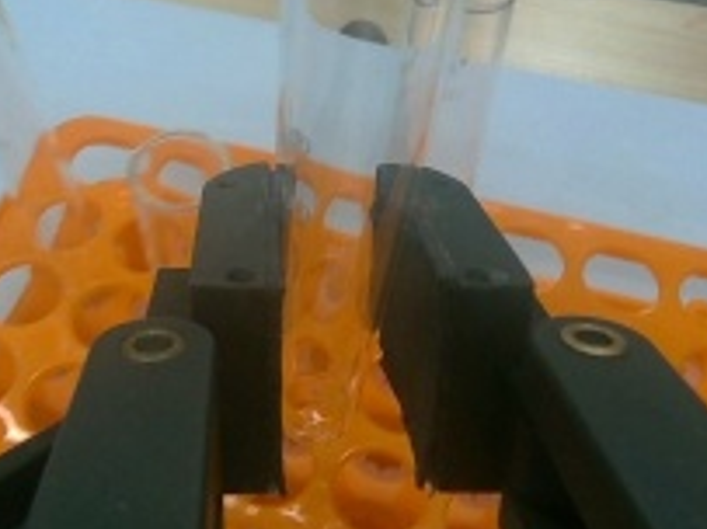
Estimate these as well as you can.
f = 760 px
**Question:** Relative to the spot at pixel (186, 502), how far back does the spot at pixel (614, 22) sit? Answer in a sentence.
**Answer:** The gap is 31.6 centimeters.

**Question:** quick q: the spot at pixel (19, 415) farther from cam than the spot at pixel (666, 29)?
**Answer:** no

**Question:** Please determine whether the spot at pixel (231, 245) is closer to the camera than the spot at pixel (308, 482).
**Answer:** yes

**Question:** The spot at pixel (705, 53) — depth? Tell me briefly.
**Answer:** Roughly 36.2 centimeters from the viewpoint.

